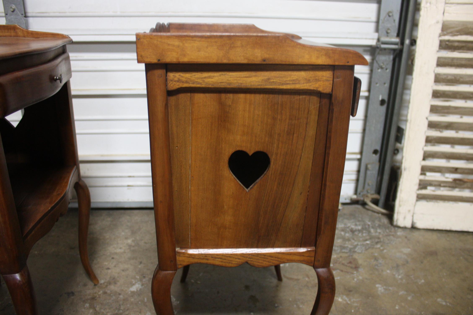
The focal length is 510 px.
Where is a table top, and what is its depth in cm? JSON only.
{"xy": [234, 45], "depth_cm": 75.3}
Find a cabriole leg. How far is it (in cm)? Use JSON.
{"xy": [84, 226], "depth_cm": 116.8}
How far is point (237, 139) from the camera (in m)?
0.81
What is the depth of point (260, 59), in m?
0.76
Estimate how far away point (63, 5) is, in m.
1.43
